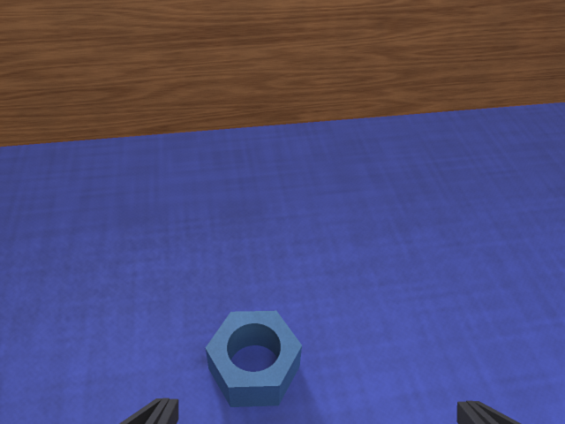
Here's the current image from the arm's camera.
1. left/right + up/down from the gripper axis to pixel 109,192
Reply in plain English.
Move 10.3 cm to the left and 5.2 cm up to align with pixel 109,192.
2. Check whether the end effector's approach axis comes within 4 cm of the nut. (Y/N)
Y
3. Quick one: is pixel 36,359 leftward of the tool tip? (Y/N)
Y
4. After going 4 cm forward, am I still short of the nut? (Y/N)
Y
5. Horizontally speaking, is pixel 175,312 right of the tool tip? (Y/N)
N
6. How far forward until the jaws are level with pixel 109,192? Reply in plain English.
15.5 cm in the pointing direction.
7. How far must the end effector move forward until its tips are level with pixel 175,312? Reply in plain English.
9.9 cm along the approach axis.
